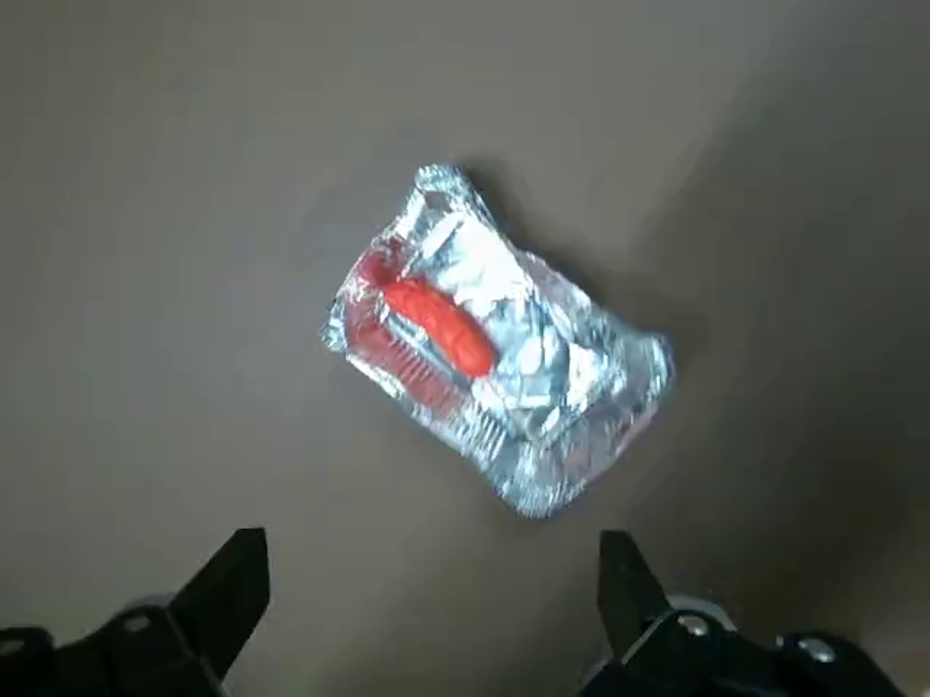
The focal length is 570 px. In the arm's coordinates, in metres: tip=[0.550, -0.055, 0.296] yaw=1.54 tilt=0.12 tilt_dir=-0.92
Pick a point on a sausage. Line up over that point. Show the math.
Sausage: pixel (435, 323)
Where the gripper would land: (497, 349)
Offset right in the image ≈ -0.047 m
Offset up in the image ≈ 0.020 m
Image right, in the arm's axes = (cos(yaw), sin(yaw)) = (cos(1.54), sin(1.54)) = (0.031, 1.000)
Image up, in the arm's axes = (-sin(yaw), cos(yaw)) = (-1.000, 0.031)
Move = offset right × image right + offset up × image up = -0.047 × (0.031, 1.000) + 0.020 × (-1.000, 0.031) = (-0.021, -0.046) m
Goal = tip + move = (0.550, -0.055) + (-0.021, -0.046) = (0.529, -0.101) m
Distance to move = √((-0.021)² + (-0.046)²) = 0.051 m
Already lined up (within 0.02 m)? 0.051 ≥ 0.02, so no
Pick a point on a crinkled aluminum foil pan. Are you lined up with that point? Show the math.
Crinkled aluminum foil pan: pixel (573, 395)
Where the gripper would land: (497, 349)
Offset right in the image ≈ 0.057 m
Offset up in the image ≈ -0.033 m
Image right, in the arm's axes = (cos(yaw), sin(yaw)) = (cos(1.54), sin(1.54)) = (0.031, 1.000)
Image up, in the arm's axes = (-sin(yaw), cos(yaw)) = (-1.000, 0.031)
Move = offset right × image right + offset up × image up = 0.057 × (0.031, 1.000) + (-0.033) × (-1.000, 0.031) = (0.035, 0.056) m
Goal = tip + move = (0.550, -0.055) + (0.035, 0.056) = (0.585, 0.001) m
Distance to move = √(0.035² + 0.056²) = 0.066 m
Lined up (within 0.02 m)? 0.066 ≥ 0.02, so no
